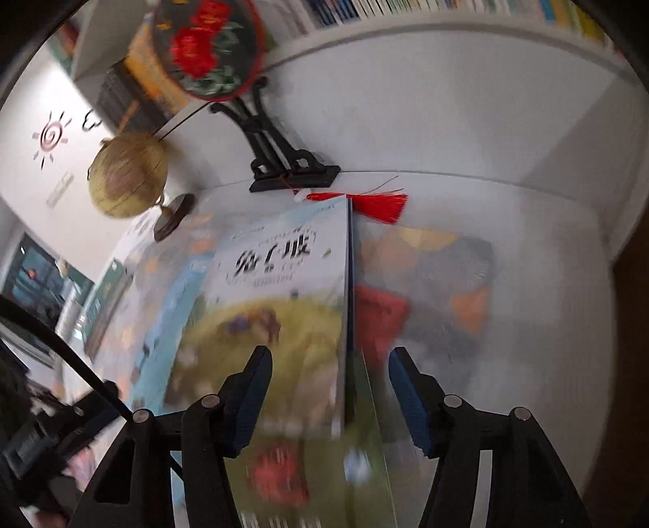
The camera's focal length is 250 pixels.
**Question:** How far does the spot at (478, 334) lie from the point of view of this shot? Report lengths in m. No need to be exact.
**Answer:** 0.16 metres

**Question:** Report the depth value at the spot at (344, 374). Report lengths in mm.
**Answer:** 150 millimetres

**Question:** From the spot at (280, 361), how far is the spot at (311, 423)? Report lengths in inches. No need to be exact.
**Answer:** 2 inches

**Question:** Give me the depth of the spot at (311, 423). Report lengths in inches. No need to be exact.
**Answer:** 5 inches

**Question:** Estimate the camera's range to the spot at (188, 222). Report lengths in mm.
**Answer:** 444 millimetres

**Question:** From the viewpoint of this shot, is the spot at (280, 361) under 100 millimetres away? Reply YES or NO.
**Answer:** NO

